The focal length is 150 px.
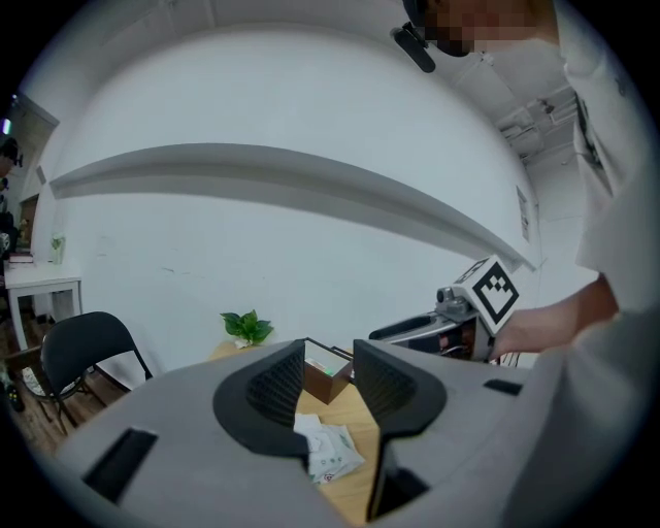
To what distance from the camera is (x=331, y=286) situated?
671mm

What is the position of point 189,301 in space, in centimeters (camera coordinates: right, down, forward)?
(-63.3, 17.3, 54.8)

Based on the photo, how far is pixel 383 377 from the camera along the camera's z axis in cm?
7.5

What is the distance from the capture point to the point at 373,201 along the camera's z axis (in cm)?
70.5

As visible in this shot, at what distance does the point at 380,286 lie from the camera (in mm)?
715

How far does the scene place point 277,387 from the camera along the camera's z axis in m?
0.073

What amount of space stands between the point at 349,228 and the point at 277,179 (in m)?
0.384

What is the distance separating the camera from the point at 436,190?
1.947ft

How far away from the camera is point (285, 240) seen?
63.1cm

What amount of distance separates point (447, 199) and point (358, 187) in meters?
0.432

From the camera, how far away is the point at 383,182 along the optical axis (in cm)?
57.9

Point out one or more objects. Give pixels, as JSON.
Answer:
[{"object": "pack", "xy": [331, 454]}]

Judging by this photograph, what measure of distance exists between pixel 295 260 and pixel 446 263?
849mm

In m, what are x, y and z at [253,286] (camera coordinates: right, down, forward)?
(-0.321, 0.096, 0.608)

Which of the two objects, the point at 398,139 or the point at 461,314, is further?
the point at 398,139

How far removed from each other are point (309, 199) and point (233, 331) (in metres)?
0.643

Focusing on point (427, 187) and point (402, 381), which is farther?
point (427, 187)

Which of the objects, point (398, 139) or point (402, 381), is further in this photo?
point (398, 139)
